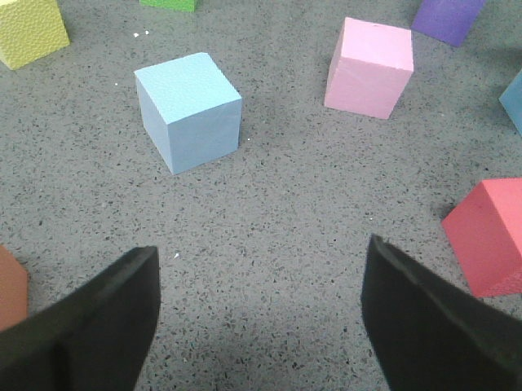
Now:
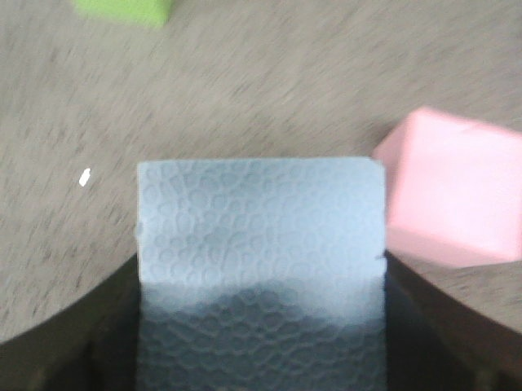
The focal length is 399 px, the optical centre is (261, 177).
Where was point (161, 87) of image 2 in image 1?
[193, 37]
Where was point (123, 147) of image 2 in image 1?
hidden
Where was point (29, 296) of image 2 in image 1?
[113, 129]
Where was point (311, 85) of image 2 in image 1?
[286, 40]
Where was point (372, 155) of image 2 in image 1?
[327, 70]
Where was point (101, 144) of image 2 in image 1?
[157, 61]
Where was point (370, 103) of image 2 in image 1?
[322, 48]
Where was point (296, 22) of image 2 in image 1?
[273, 13]
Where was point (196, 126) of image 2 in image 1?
[217, 55]
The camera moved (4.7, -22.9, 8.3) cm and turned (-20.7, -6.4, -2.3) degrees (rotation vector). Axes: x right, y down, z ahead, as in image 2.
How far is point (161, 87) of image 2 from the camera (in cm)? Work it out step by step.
Match in image 1: (193, 37)
Lens distortion: small
Corrected for the turn = (193, 37) rotated by (20.7, 6.4, 2.3) degrees = (239, -157)
Disparity in y = -157 - 87 = -244 px
Pixels from centre = -157 - 177 = -334 px
Depth = (focal length × move down - pixels from centre × move ahead) / disparity = (399 × (-22.9) - (-334) × 8.3) / (-244) = (-9137.1 - (-2772.2)) / (-244) = -6364.9 / (-244) = 26.1 cm
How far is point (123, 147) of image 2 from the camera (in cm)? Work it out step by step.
Match in image 1: hidden, so can't triangulate
Depth ≈ 25.0 cm
